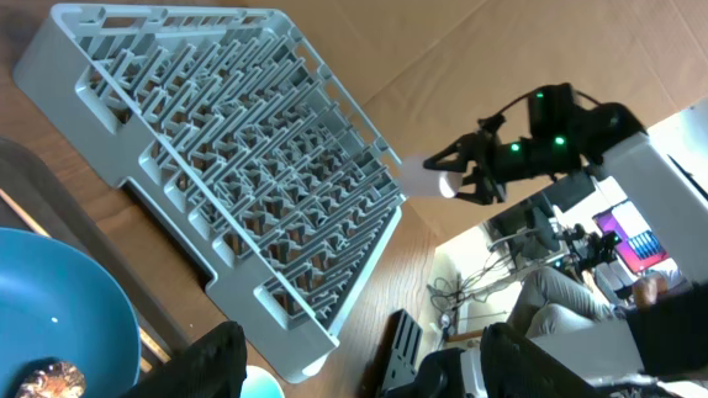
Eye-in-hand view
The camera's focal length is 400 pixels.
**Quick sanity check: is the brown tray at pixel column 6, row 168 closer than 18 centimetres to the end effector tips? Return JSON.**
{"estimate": false}

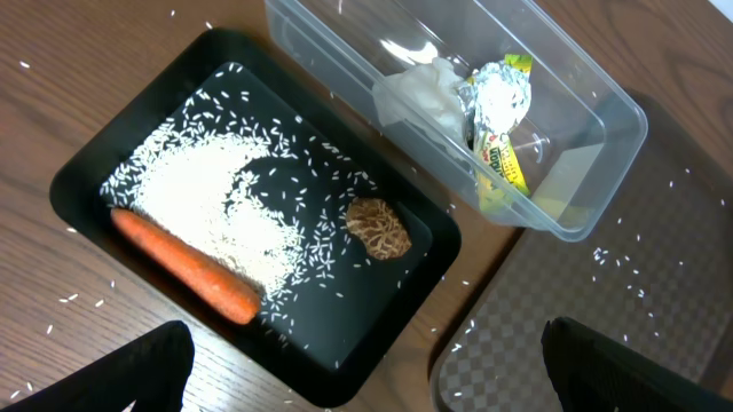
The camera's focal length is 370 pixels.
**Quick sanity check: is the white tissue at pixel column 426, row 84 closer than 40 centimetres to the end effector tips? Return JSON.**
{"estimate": true}

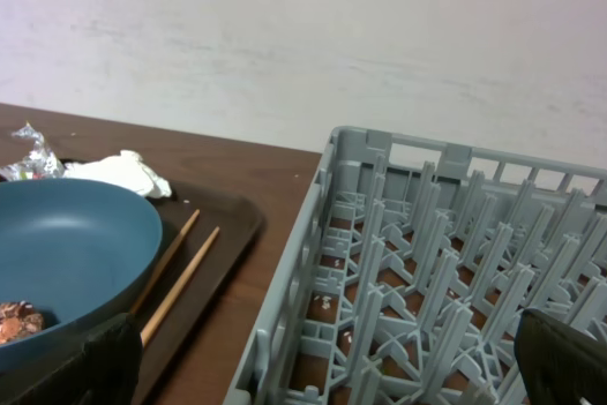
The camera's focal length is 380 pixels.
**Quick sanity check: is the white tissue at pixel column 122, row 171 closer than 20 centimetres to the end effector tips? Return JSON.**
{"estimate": false}

